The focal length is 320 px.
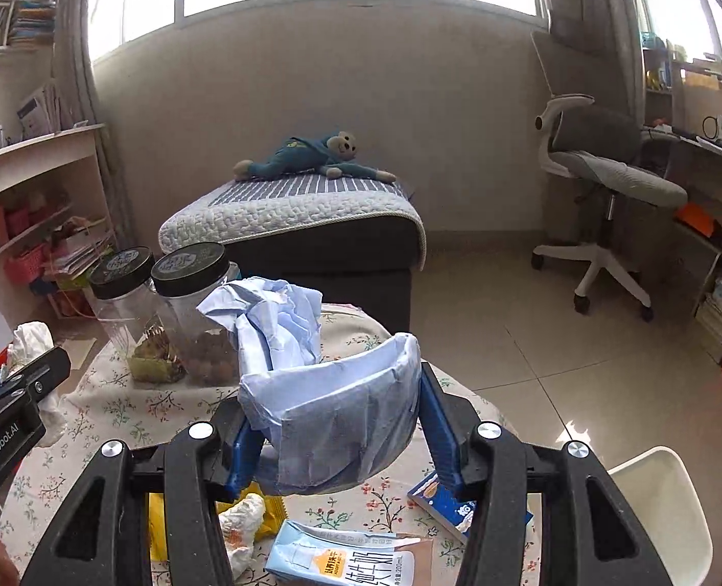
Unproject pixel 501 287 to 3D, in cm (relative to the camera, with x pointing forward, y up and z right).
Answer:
(102.4, 1.9, 48.9)

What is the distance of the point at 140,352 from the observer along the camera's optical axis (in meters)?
0.324

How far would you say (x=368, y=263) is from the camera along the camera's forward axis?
0.616 meters

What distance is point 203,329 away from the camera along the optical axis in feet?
1.026

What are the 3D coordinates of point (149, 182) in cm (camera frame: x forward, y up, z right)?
(104.0, 46.3, -87.1)

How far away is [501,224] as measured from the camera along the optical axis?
1.268 metres

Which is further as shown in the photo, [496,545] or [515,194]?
[515,194]

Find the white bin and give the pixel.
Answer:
(664, 516)

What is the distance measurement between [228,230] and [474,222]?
3.369 feet

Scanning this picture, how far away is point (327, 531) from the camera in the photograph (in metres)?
0.188

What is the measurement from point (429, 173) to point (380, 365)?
1.183 meters

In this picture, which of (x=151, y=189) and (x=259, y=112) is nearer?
(x=259, y=112)

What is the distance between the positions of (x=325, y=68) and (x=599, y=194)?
3.871ft

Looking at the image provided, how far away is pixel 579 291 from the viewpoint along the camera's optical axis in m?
0.875

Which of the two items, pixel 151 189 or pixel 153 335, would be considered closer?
pixel 153 335

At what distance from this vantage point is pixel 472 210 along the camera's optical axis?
1.228 metres

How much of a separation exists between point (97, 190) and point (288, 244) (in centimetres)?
104.2

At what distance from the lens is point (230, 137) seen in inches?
39.41
